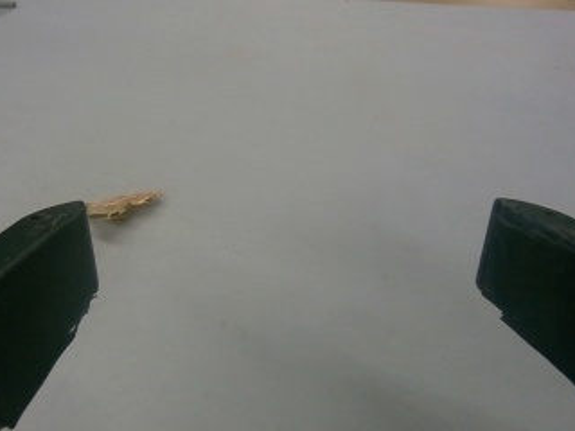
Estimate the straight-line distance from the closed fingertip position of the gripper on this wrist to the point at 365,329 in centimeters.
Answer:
5.7

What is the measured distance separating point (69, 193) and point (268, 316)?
0.133 meters

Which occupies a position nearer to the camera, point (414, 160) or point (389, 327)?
point (389, 327)

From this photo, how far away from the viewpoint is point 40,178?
0.693 ft

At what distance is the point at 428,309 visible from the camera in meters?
0.151

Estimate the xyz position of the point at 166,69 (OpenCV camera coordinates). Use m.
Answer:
(-0.095, -0.114, 0.297)

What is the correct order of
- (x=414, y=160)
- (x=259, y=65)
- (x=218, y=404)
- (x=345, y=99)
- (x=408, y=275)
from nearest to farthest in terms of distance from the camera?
(x=218, y=404), (x=408, y=275), (x=414, y=160), (x=345, y=99), (x=259, y=65)

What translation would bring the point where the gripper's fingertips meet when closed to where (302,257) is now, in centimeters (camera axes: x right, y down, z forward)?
(0.6, 1.2, 5.6)

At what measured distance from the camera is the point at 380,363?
0.137m

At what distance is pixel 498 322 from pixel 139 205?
6.48 inches

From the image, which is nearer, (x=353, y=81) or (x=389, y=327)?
(x=389, y=327)

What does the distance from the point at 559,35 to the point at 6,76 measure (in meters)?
0.430

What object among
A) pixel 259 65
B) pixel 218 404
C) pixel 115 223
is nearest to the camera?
pixel 218 404

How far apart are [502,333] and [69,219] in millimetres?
144

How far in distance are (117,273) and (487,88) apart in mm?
244

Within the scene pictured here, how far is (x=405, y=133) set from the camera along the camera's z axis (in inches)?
8.95

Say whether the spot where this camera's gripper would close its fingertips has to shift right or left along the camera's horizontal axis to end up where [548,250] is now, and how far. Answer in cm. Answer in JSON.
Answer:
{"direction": "right", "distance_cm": 4.7}

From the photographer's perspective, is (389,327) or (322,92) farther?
(322,92)

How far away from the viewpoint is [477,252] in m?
0.169

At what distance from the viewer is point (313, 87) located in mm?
267

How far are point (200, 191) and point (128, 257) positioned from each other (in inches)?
1.98

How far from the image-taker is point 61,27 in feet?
1.223

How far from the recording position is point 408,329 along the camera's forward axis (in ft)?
0.479

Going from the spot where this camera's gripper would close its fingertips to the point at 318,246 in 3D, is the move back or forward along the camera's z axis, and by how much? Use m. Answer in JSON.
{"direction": "forward", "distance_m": 0.060}

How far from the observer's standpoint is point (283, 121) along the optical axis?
0.240m

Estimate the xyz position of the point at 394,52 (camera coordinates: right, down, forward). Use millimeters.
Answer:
(79, -121, 295)

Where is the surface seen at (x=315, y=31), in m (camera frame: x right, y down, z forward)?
(0.023, -0.153, 0.327)
